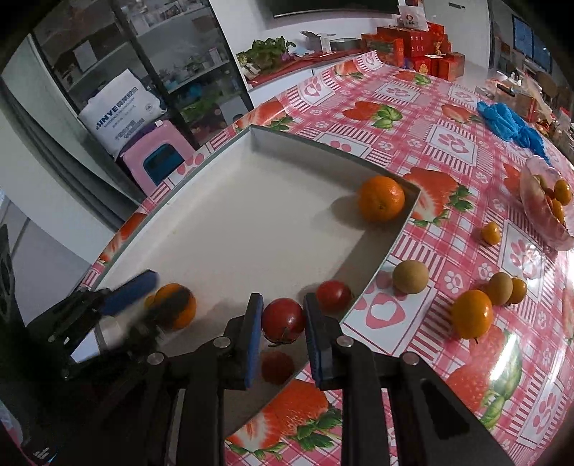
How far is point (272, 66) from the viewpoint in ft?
3.980

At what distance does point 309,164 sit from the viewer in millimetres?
225

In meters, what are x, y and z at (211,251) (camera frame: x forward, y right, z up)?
(0.207, -0.067, -0.007)

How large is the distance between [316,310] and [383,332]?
0.078 meters

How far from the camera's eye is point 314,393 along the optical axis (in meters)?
0.129

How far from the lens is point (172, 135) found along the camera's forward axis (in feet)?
2.750

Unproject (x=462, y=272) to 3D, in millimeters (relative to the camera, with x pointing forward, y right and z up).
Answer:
(139, 153, -23)

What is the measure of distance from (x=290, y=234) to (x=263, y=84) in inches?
57.67

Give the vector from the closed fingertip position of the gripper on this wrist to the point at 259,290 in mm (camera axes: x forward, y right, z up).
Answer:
(47, -18, -1)

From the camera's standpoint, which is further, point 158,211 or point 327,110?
point 327,110

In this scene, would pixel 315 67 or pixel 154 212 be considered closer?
pixel 154 212

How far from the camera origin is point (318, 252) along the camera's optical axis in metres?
0.180

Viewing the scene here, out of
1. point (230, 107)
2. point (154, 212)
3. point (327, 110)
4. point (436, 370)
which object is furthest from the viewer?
point (230, 107)

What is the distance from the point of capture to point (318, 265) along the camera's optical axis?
17.4 cm

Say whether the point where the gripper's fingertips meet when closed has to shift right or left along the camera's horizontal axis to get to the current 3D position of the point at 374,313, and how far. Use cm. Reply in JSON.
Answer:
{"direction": "right", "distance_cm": 6.8}

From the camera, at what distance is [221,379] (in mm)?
60

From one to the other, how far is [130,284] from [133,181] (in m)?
1.060

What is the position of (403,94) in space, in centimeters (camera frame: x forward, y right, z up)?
(29.2, 22.6, 28.0)

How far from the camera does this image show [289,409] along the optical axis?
126 millimetres

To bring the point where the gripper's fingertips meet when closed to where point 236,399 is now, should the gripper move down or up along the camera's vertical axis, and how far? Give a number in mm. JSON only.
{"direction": "down", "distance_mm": 80}

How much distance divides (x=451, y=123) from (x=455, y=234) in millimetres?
223

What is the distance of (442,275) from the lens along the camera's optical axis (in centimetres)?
14.4

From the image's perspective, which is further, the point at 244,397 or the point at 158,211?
the point at 158,211

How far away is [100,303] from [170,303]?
60 mm

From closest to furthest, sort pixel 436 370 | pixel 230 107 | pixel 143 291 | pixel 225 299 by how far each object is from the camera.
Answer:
pixel 436 370 → pixel 143 291 → pixel 225 299 → pixel 230 107

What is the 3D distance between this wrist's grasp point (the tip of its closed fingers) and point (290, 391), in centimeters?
7.0

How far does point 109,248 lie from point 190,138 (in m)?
1.256
